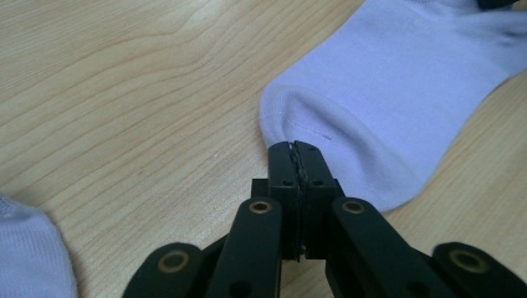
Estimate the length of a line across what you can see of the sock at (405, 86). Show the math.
Physical span ≈ 8.1 cm
Edges: (340, 30), (457, 131)
Apparent span = sqrt((457 - 340)^2 + (131 - 30)^2) = 155 px
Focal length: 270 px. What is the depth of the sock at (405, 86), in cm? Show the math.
Depth = focal length * physical span / apparent span = 270 * 8.1 / 155 = 14.1 cm
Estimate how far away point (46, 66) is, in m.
0.13
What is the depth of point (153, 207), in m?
0.11
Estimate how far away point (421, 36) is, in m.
0.15
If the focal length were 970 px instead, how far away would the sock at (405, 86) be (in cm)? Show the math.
Depth = focal length * physical span / apparent span = 970 * 8.1 / 155 = 50.7 cm
